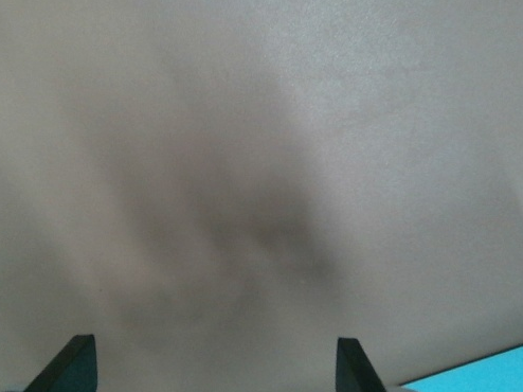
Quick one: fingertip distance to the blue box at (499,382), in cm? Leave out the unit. 20.7
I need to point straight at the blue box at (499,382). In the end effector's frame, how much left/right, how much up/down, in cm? right by 17.4, down by 7.0
